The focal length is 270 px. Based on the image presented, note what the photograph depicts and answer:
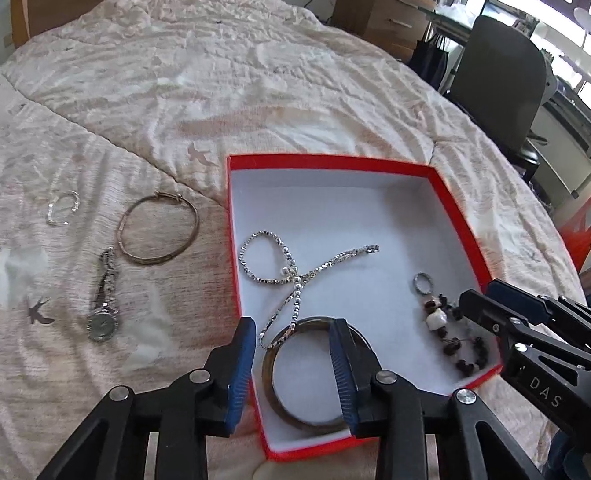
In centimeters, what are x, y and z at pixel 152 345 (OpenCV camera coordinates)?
(-9.1, 6.6, 14.6)

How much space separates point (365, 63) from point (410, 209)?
43.1cm

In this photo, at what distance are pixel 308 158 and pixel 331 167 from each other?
26 mm

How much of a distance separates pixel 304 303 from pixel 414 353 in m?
0.094

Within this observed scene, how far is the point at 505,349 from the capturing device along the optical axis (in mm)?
99

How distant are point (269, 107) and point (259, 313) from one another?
0.234m

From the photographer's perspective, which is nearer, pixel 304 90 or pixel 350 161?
pixel 350 161

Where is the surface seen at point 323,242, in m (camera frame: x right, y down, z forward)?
(0.023, 0.002, 0.217)

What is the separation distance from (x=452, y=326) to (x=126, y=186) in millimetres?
313

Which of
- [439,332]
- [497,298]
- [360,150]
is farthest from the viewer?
[360,150]

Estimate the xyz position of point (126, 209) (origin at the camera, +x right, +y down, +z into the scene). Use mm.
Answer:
(-142, -28, 197)

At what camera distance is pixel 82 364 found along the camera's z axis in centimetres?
12.4

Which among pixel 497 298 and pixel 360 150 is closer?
pixel 497 298

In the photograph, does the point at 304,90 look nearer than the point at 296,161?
No

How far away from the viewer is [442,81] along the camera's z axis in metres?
1.349

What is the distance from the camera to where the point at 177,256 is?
18.5 cm

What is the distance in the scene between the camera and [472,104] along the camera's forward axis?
81.1cm

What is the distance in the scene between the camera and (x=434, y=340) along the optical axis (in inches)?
7.40

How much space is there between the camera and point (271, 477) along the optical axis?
10.9 centimetres

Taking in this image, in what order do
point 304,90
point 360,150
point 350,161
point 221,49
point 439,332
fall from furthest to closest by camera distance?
1. point 221,49
2. point 304,90
3. point 360,150
4. point 350,161
5. point 439,332

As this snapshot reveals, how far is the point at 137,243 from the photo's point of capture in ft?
0.602

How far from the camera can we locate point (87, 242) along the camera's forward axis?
6.68 inches

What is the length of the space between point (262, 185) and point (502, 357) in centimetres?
21.0
